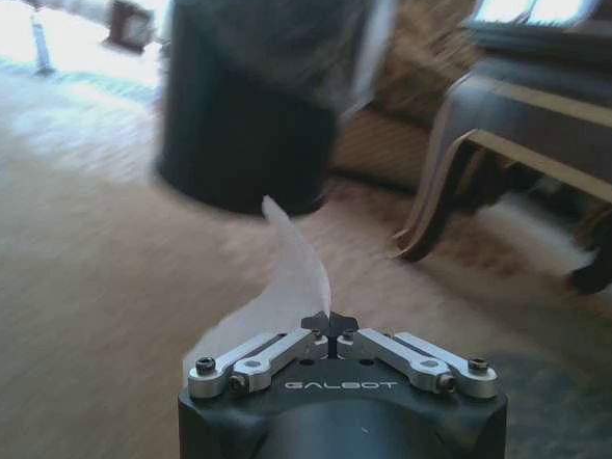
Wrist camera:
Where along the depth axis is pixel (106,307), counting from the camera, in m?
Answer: 0.529 m
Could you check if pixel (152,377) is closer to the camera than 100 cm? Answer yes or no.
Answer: Yes
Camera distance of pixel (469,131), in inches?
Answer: 30.6 in
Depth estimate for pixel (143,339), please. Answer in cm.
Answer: 50.1 cm
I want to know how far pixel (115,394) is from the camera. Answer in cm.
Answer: 42.0 cm
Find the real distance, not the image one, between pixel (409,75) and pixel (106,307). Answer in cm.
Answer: 94.9 cm
